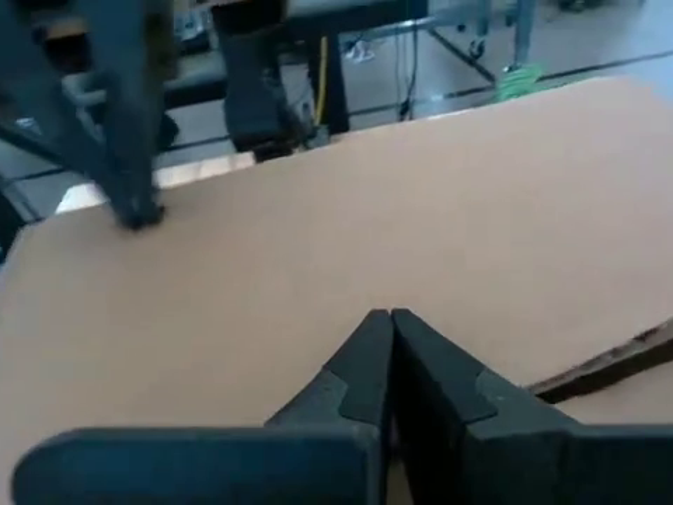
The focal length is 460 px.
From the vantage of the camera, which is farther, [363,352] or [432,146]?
[432,146]

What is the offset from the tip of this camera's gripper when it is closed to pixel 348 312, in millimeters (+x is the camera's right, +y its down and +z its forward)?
(-10, 0, 34)

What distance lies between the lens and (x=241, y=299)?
0.154 meters

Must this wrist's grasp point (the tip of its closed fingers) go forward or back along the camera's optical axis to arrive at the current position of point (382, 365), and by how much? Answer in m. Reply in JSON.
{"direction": "back", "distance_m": 0.035}

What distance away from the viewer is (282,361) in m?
0.135

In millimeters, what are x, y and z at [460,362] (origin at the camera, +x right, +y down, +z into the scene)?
(21, 18, 75)

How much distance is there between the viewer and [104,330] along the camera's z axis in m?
0.154

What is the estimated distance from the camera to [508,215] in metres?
0.157

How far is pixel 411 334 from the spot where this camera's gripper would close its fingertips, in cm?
2.1

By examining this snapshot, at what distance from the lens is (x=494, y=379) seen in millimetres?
69

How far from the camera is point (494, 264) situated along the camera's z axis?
14.4 centimetres

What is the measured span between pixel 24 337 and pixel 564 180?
0.196 m

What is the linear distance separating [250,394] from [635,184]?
147 mm

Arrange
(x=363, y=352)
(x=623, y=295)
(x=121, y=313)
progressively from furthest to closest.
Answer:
(x=121, y=313)
(x=623, y=295)
(x=363, y=352)

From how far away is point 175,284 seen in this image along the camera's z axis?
0.164 m

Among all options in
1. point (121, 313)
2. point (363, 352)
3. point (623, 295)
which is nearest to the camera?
point (363, 352)

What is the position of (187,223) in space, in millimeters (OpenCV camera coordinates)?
(-59, -11, 184)

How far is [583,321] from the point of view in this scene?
0.123m

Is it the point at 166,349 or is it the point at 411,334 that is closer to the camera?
the point at 411,334

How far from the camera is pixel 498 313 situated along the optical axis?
131mm

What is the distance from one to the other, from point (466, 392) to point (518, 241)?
95 millimetres

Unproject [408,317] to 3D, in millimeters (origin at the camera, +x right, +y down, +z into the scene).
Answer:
(15, 14, 97)

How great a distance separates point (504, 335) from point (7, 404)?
148 mm

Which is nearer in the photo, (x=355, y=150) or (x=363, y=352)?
(x=363, y=352)

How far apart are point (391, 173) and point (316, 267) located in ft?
0.179

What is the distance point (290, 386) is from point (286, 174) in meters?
0.097

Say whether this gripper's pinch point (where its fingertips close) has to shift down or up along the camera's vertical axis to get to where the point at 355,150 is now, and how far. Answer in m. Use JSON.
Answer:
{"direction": "up", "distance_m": 0.063}
